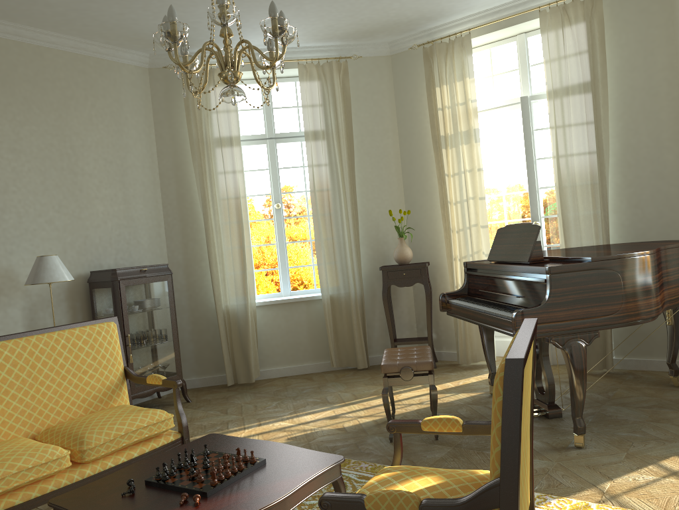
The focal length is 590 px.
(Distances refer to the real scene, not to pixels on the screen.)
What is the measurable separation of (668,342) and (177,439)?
390 centimetres

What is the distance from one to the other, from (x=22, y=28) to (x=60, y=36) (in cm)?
34

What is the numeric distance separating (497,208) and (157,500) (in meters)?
5.01

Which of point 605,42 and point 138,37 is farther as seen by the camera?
point 138,37

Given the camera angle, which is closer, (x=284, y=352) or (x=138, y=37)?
(x=138, y=37)

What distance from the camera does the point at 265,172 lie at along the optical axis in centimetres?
683

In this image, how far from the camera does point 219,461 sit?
2.50m

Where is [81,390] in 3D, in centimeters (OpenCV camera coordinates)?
(-154, 80, 350)

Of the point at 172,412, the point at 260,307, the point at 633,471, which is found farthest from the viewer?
the point at 260,307

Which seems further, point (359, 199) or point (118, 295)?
point (359, 199)

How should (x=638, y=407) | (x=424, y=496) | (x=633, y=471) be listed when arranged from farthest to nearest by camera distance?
(x=638, y=407), (x=633, y=471), (x=424, y=496)

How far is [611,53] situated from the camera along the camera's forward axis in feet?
17.5

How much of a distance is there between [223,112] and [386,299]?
265 centimetres

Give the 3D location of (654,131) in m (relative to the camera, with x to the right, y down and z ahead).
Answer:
(2.77, -1.09, 5.18)

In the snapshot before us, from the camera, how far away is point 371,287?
6.70m

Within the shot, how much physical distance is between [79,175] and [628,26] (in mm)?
5237

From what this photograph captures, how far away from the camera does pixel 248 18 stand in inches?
218

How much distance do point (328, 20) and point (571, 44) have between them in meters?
2.30

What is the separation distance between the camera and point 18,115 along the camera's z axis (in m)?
5.22

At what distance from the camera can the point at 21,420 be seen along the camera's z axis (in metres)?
3.21

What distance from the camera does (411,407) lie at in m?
4.91

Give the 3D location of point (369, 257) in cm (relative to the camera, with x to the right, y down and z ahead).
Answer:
(34, 3, 669)

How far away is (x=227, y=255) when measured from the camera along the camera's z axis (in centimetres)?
632
